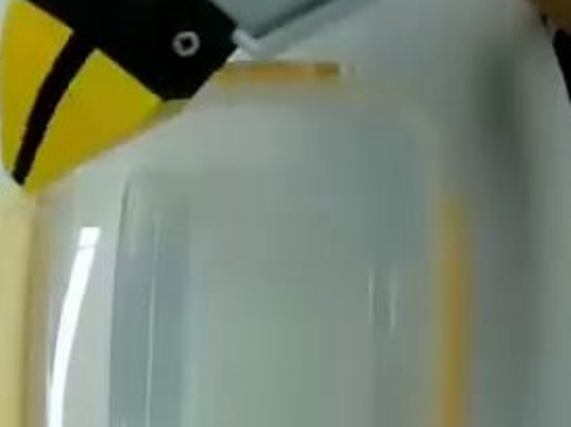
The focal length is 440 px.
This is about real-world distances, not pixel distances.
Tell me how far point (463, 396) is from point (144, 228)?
0.178 m

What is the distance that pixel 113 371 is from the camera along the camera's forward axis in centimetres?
18.3

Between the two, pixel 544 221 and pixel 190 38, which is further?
pixel 544 221

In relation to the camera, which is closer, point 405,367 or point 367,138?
point 405,367

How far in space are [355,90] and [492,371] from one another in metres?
0.161

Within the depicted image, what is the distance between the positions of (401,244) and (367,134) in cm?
5.9

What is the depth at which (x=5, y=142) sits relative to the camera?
10.0 centimetres

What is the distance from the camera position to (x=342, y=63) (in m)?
0.235

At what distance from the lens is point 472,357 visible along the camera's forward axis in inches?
7.81

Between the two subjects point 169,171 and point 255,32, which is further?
point 169,171

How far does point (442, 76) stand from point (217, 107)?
5.14 inches

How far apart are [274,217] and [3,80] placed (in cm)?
13.8

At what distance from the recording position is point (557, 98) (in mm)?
246

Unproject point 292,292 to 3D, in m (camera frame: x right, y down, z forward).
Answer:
(0.004, 0.036, 0.199)

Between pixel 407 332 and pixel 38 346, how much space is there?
0.591 feet

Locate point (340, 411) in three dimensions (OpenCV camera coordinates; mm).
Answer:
(28, 89, 187)

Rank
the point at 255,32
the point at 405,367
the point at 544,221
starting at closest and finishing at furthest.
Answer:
the point at 255,32 → the point at 405,367 → the point at 544,221

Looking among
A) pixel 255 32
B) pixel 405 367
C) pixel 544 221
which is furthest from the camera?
pixel 544 221

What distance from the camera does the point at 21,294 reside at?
18.9cm

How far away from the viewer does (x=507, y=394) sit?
0.195 meters

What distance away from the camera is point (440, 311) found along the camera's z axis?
203mm

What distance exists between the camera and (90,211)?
7.98 inches

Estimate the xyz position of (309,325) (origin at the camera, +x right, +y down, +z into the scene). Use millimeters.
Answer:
(12, 51, 196)
